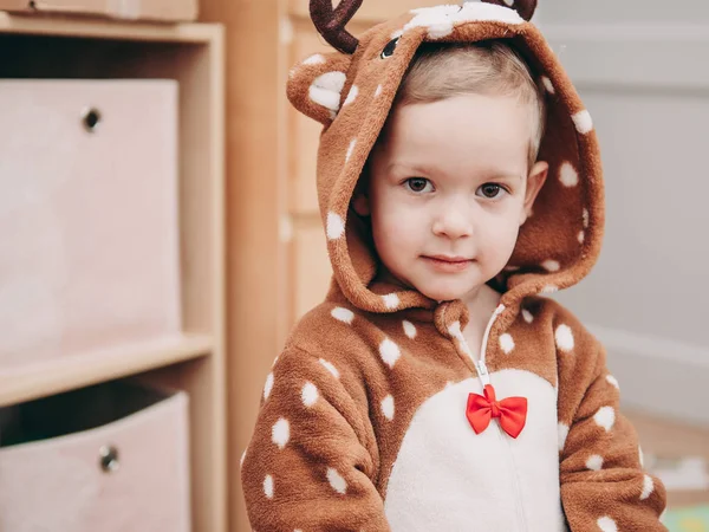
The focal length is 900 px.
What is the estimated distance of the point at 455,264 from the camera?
0.86m

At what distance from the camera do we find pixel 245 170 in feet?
4.64

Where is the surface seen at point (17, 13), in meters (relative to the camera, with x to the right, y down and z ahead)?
(-0.42, -0.31, 1.11)

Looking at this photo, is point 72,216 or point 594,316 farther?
point 594,316

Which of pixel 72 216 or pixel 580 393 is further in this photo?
pixel 72 216

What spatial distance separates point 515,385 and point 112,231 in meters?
0.64

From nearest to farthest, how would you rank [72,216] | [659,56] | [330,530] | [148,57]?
[330,530] → [72,216] → [148,57] → [659,56]

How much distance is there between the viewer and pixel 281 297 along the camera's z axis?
139cm

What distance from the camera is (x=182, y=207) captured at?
4.68ft

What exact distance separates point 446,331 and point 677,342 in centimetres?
116

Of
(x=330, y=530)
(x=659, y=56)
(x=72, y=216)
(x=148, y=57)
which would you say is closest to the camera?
(x=330, y=530)

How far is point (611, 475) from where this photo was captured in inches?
35.2

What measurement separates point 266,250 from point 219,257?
75 millimetres

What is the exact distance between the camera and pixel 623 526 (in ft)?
2.89

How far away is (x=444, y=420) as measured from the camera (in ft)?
2.79

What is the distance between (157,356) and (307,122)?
16.5 inches

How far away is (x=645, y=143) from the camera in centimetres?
186

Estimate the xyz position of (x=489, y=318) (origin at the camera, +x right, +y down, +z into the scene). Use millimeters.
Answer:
(141, 55, 936)

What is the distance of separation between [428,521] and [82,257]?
64cm

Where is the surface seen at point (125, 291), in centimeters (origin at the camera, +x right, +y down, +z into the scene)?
(-33, 4, 129)

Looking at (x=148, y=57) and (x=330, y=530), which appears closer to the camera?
(x=330, y=530)

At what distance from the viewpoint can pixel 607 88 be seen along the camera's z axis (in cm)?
191

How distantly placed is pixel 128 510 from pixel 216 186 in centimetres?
49
